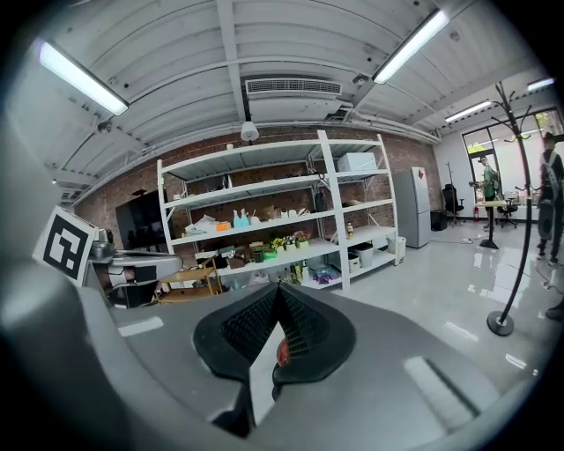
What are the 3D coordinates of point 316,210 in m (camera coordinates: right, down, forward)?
(0.392, -0.147, 1.429)

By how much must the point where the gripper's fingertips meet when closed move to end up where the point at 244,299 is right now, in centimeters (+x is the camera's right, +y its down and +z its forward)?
(-1.8, -0.2, -2.6)

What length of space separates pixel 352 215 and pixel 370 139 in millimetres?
1655

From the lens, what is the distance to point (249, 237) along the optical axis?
74.40 inches

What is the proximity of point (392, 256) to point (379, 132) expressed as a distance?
256.8 centimetres

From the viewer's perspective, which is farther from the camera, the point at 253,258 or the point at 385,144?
the point at 385,144

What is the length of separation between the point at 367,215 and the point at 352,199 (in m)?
0.43

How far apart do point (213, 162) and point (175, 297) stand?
1535 mm

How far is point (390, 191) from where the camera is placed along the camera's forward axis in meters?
1.50

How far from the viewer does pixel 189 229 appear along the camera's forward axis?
141.4cm

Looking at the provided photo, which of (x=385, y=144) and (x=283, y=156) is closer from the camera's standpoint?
(x=283, y=156)

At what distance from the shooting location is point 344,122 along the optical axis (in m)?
1.81

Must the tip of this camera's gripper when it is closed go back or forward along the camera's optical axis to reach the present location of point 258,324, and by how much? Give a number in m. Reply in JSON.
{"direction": "back", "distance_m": 0.021}

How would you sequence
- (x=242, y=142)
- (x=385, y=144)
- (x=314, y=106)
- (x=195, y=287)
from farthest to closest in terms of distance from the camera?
(x=385, y=144) → (x=242, y=142) → (x=314, y=106) → (x=195, y=287)

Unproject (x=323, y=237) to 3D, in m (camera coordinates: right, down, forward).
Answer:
(0.639, 0.196, 1.931)

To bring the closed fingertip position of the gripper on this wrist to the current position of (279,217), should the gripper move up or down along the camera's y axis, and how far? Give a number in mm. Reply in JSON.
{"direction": "up", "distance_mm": 137}

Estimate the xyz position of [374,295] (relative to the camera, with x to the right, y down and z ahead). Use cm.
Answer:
(102.3, 78.6, 118.6)

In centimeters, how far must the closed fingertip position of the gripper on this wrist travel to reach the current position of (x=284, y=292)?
1.2

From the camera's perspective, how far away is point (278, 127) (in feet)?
6.12

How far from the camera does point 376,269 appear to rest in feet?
5.43

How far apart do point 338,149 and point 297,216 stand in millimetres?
1116

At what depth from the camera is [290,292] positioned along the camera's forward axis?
0.307 ft

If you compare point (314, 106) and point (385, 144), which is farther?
point (385, 144)

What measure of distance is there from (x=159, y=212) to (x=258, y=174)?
4.859 feet

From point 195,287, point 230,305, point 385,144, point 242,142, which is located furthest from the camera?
point 385,144

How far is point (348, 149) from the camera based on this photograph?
5.188 ft

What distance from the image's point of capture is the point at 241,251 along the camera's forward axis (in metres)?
1.54
